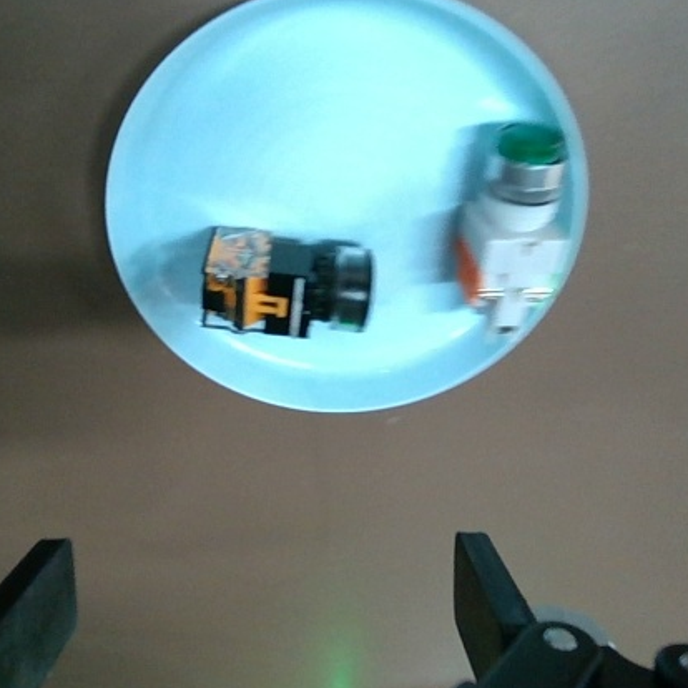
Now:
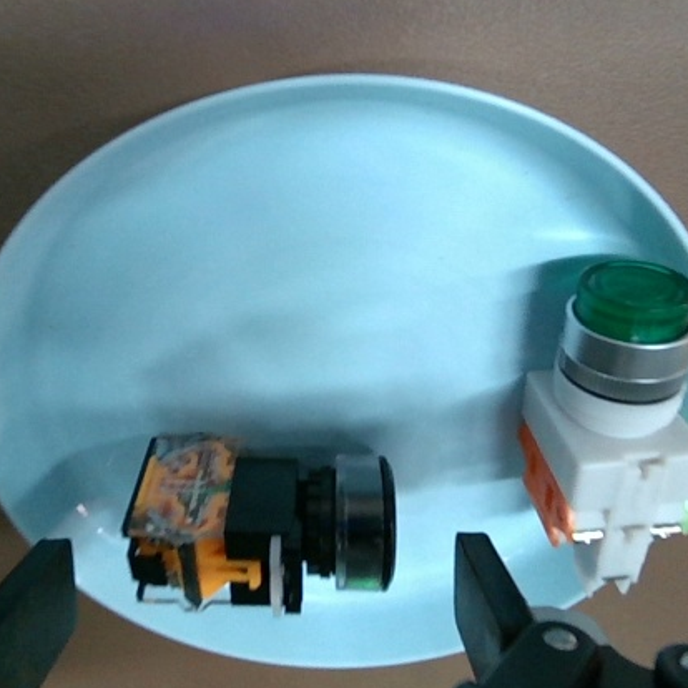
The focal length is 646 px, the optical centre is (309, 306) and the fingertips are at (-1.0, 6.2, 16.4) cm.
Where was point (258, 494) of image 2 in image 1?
[288, 259]
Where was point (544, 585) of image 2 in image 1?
[463, 359]
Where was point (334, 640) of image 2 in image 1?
[323, 391]
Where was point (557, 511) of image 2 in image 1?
[474, 282]
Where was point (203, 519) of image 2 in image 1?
[253, 267]
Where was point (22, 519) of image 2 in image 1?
[125, 273]
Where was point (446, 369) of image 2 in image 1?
[411, 194]
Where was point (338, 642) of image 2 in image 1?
[324, 392]
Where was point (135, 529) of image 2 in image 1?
[209, 268]
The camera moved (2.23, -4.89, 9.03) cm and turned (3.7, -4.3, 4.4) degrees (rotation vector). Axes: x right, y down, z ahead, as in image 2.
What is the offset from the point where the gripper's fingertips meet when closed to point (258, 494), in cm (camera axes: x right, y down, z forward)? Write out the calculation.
In image 1: (288, 259)
Lens distortion: small
With the camera's turn undone = (288, 259) rotated by (-3.7, 4.3, -4.4) degrees = (335, 301)
Parallax in y = 301 − 494 = -193 px
Pixels from centre = 301 − 306 = -5 px
Depth = (focal length × move down − pixels from centre × move ahead) ÷ parallax = (646 × (-4.89) − (-5) × 9.03) ÷ (-193) = (-3158.94 − (-45.15)) ÷ (-193) = -3113.79 ÷ (-193) = 16.1 cm
Right of the camera = (x − centre x) × depth ÷ focal length = (258 − 309) × 16.1 ÷ 646 = -1.3 cm
Down from the camera = (y − centre y) × depth ÷ focal length = (494 − 306) × 16.1 ÷ 646 = 4.7 cm
From the fingertips = (right, down, depth) − fingertips = (-1.3, 4.7, 16.1) − (-1.0, 6.2, 16.4) = (-0.3, -1.5, -0.3) cm
Would the fingertips close on that exact spot? maybe
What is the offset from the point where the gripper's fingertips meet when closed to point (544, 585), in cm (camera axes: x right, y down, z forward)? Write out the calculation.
In image 1: (463, 359)
Lens distortion: small
With the camera's turn undone = (463, 359) rotated by (-3.7, 4.3, -4.4) degrees = (522, 389)
Parallax in y = 389 − 585 = -196 px
Pixels from centre = 389 − 306 = 83 px
Depth = (focal length × move down − pixels from centre × move ahead) ÷ parallax = (646 × (-4.89) − 83 × 9.03) ÷ (-196) = (-3158.94 − 749.49) ÷ (-196) = -3908.43 ÷ (-196) = 19.9 cm
Right of the camera = (x − centre x) × depth ÷ focal length = (544 − 309) × 19.9 ÷ 646 = 7.2 cm
Down from the camera = (y − centre y) × depth ÷ focal length = (585 − 306) × 19.9 ÷ 646 = 8.6 cm
From the fingertips = (right, down, depth) − fingertips = (7.2, 8.6, 19.9) − (-1.0, 6.2, 16.4) = (8.2, 2.4, 3.5) cm
Would the fingertips close on that exact spot? no
